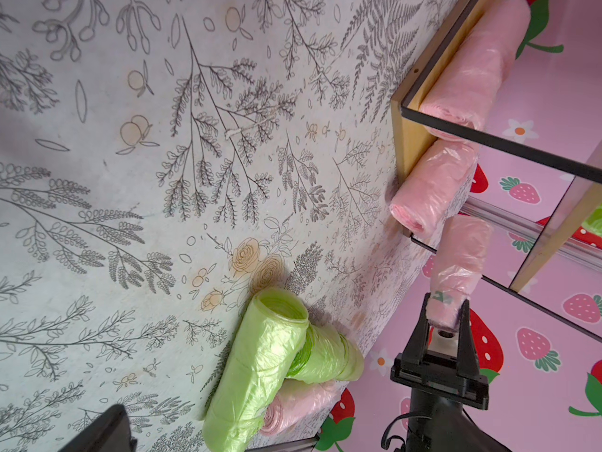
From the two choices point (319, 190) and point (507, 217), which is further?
point (507, 217)

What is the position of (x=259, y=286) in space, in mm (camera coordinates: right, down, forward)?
(-36, 49, 262)

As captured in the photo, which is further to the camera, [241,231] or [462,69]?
[462,69]

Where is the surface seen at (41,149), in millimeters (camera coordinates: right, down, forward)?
(-95, -26, 111)

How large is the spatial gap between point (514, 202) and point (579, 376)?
369 mm

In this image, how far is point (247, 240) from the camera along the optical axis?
8.82 inches

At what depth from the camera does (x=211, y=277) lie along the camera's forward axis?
21.1 centimetres

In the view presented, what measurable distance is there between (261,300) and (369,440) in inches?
25.01

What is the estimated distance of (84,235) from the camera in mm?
135

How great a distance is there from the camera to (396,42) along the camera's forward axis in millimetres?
263

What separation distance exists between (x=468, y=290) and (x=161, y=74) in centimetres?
38.2

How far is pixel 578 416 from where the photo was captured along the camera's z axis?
0.638m

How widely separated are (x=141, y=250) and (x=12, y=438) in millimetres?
107

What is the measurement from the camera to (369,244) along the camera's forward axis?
423mm

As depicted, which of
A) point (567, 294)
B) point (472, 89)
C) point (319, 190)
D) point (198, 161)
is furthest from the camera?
point (567, 294)

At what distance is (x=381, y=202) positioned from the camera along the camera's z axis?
1.289 ft

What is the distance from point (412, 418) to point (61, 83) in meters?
0.418

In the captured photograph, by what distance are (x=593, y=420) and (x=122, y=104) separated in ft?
2.988

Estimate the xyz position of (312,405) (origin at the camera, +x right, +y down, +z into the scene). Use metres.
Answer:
(0.013, 0.207, 0.381)

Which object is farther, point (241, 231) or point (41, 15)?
point (241, 231)

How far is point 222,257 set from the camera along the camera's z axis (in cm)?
21.1

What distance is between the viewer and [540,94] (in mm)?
576

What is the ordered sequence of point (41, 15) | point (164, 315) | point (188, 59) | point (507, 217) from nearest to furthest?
point (41, 15) < point (188, 59) < point (164, 315) < point (507, 217)
